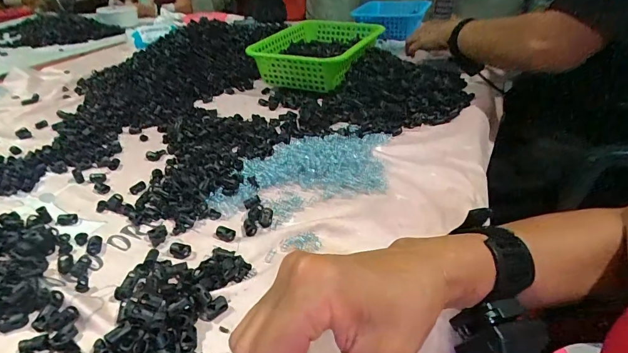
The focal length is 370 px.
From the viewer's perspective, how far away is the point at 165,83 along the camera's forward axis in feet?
2.308

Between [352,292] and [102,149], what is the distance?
524 millimetres

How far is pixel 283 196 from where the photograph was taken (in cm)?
44.7

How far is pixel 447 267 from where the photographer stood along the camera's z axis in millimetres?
213

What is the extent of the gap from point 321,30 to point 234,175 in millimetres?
543

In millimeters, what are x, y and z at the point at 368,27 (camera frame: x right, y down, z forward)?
(120, -331, 817)

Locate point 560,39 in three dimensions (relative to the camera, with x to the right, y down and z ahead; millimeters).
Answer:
(372, -208, 566)

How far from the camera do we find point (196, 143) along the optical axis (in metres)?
0.557

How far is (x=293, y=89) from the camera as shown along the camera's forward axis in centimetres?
72.6

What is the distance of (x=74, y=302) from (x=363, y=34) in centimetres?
73.7

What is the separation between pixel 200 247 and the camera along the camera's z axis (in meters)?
0.378

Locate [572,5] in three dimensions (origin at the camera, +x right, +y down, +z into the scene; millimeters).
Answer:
(374, -248, 542)

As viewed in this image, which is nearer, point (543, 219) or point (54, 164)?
point (543, 219)

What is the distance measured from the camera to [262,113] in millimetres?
654

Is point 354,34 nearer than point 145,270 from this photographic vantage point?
No

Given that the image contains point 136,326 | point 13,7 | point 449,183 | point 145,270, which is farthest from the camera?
point 13,7

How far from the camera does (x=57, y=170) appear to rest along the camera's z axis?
508mm

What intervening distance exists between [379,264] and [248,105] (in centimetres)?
54.6

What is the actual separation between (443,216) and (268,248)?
0.632 ft

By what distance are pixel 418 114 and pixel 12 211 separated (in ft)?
1.885

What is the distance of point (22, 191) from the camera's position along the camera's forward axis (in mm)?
470

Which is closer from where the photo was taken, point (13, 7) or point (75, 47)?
point (75, 47)

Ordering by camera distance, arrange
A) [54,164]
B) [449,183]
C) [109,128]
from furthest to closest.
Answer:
1. [109,128]
2. [54,164]
3. [449,183]
